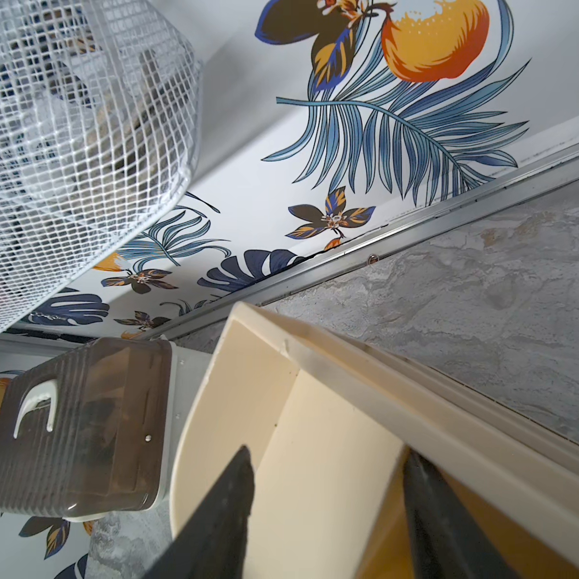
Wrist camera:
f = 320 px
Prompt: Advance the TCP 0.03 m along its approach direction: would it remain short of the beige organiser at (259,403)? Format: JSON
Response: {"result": true}

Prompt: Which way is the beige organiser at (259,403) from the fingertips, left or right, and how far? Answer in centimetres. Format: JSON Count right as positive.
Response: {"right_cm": -4}

